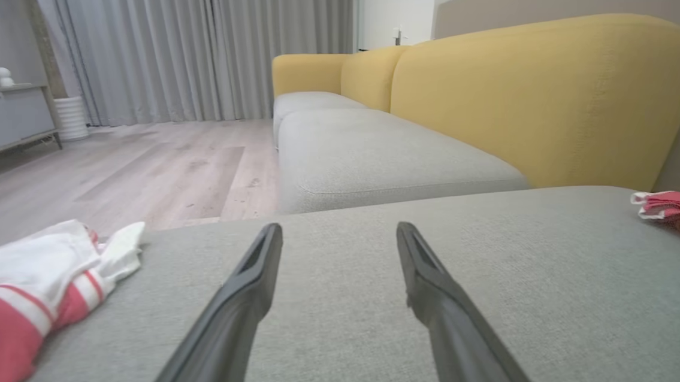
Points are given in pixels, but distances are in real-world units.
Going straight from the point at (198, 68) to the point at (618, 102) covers 3.54 meters.
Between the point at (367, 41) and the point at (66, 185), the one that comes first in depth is the point at (66, 185).
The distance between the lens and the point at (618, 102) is 0.58 meters.
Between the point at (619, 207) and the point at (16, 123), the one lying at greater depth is the point at (16, 123).
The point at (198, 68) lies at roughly 3.20 meters from the camera.
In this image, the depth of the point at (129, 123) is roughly 3.21 meters.
